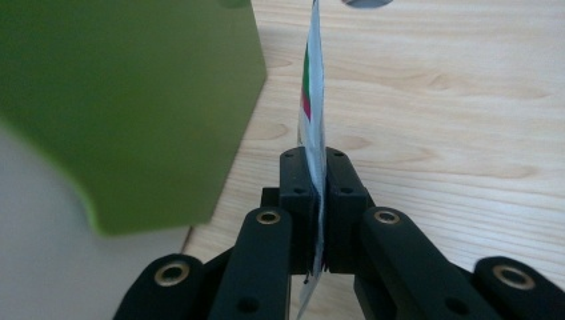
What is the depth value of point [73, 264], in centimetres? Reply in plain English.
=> Point [73, 264] appears at a camera distance of 9.0 cm.
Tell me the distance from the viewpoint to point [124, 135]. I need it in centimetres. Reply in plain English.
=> The estimated depth of point [124, 135] from the camera is 9.6 cm.
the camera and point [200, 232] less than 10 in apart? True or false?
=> True
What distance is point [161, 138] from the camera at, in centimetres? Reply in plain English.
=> The range from the camera to point [161, 138] is 11.4 cm.
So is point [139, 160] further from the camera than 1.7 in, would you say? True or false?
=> True
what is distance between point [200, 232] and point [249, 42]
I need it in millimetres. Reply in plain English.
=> A string stretched from point [200, 232] to point [249, 42] would measure 120 mm.
